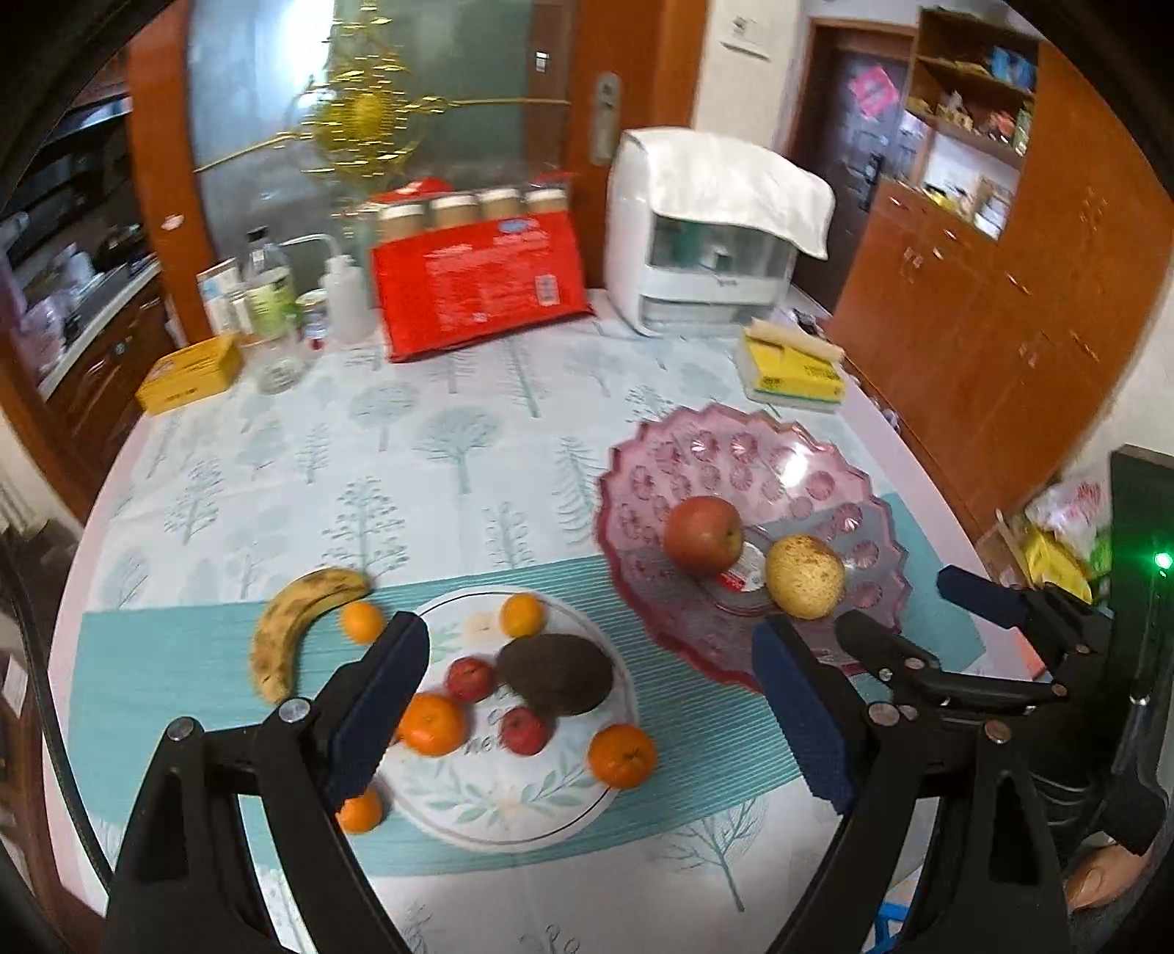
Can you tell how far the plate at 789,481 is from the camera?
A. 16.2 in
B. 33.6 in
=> A
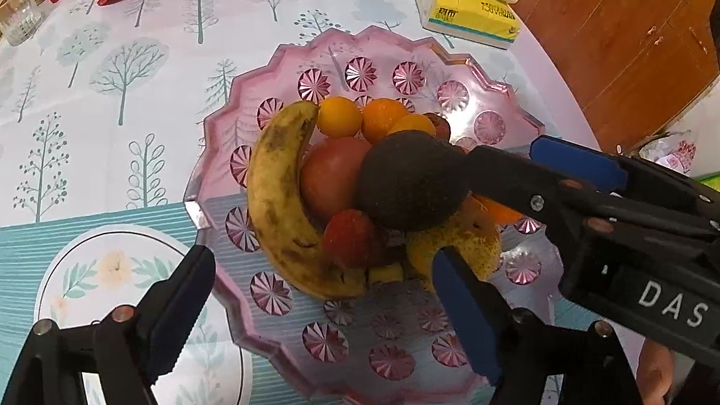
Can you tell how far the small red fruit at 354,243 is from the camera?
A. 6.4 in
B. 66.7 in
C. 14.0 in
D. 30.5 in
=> A
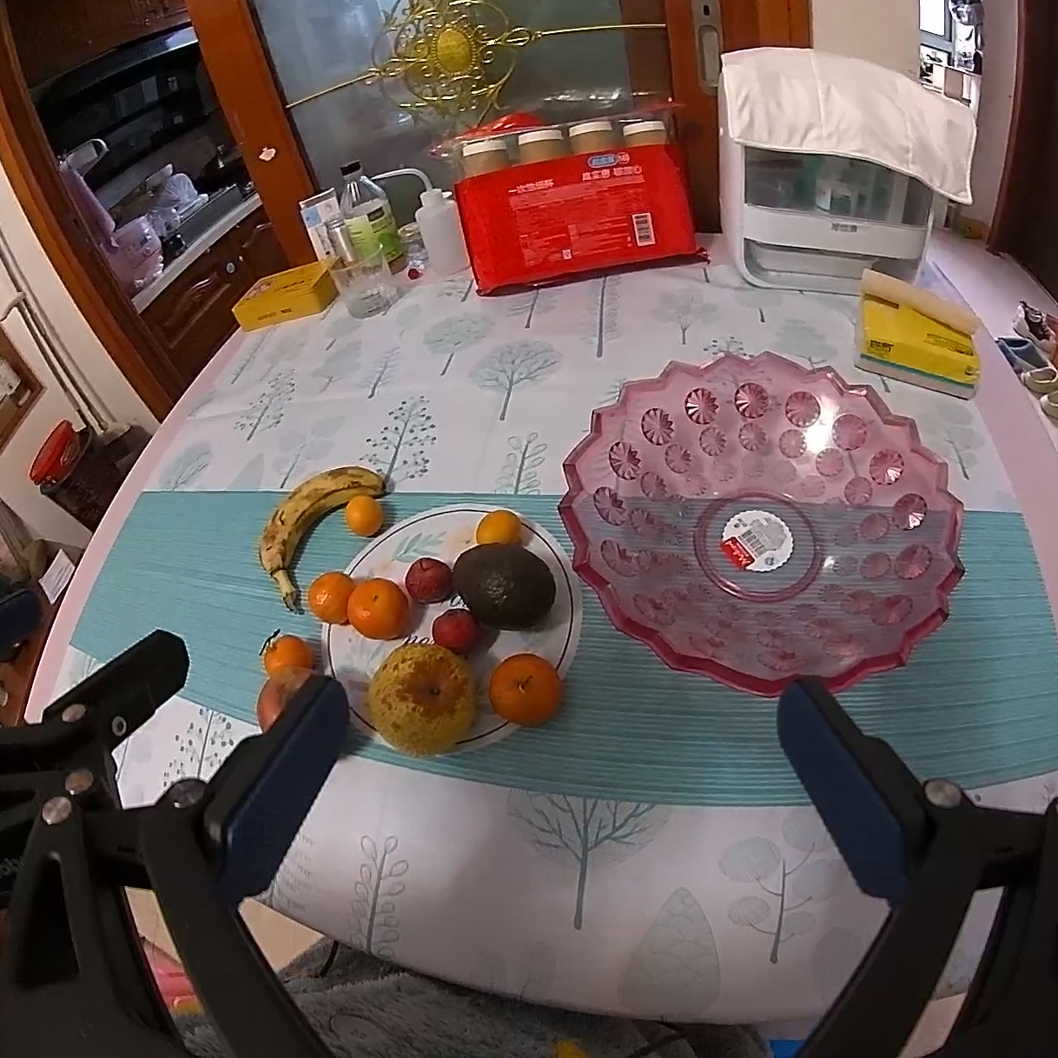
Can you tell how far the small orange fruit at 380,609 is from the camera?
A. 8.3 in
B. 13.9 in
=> B
